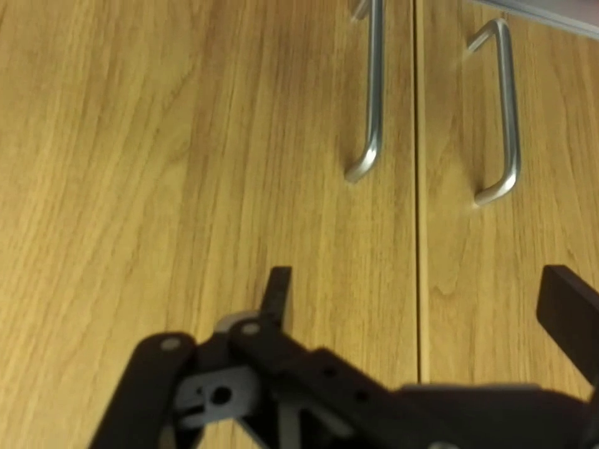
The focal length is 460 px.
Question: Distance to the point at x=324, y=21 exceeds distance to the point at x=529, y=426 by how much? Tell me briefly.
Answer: 0.175 metres farther.

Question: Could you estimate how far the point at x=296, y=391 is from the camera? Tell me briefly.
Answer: 0.091 metres from the camera.

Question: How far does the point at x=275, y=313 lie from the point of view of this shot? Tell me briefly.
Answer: Somewhere near 0.126 metres.

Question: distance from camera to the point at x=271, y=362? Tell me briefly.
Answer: 0.100 metres from the camera.

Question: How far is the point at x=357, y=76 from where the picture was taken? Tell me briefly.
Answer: 0.254 metres, roughly.

